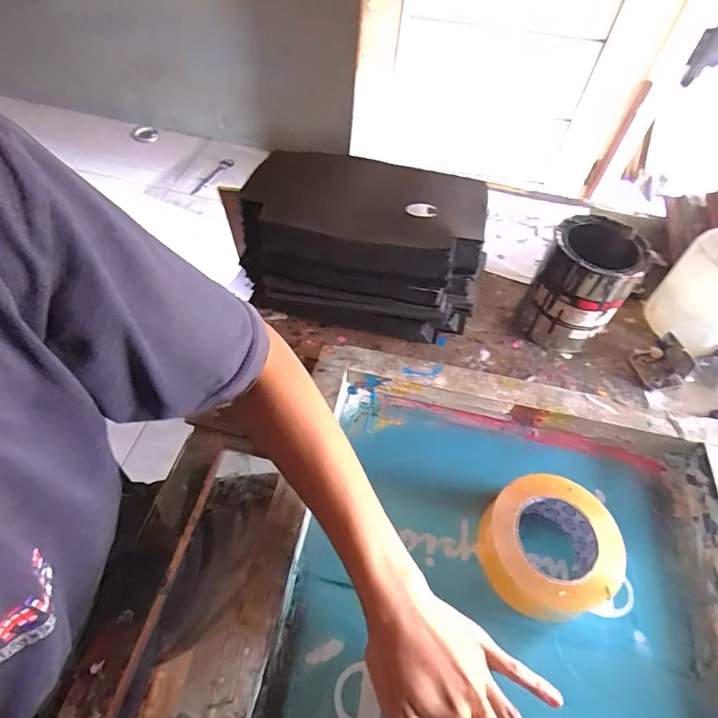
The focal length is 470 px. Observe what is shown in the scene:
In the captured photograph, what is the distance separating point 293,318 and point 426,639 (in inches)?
15.96

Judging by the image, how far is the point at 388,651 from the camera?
14.12 inches

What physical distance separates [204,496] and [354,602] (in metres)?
0.186

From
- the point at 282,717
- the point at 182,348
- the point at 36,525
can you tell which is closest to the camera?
the point at 36,525

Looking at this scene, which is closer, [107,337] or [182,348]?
[107,337]

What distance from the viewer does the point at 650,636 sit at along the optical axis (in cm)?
43.9

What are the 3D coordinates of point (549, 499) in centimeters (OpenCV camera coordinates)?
(19.1, 14.1, 47.5)

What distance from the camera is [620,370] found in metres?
0.624

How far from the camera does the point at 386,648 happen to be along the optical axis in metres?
0.359

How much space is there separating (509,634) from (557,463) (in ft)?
0.616

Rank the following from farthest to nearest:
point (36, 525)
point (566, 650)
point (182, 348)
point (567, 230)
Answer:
point (567, 230)
point (566, 650)
point (182, 348)
point (36, 525)

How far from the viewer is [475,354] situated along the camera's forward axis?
0.624m

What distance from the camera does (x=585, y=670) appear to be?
0.419 metres

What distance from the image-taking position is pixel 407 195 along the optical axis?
1.970 feet

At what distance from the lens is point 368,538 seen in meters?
0.375

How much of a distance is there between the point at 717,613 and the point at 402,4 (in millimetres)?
1546

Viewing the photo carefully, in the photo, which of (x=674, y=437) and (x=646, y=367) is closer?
(x=674, y=437)

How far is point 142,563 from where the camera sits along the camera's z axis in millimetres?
443

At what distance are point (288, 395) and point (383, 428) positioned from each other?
18.2 cm

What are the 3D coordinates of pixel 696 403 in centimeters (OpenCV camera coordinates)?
(41.5, 5.5, 58.2)

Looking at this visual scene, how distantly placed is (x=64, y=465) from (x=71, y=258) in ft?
0.416

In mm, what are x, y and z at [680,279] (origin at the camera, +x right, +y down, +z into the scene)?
(418, -104, 617)

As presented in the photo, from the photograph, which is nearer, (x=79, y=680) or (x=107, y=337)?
(x=107, y=337)
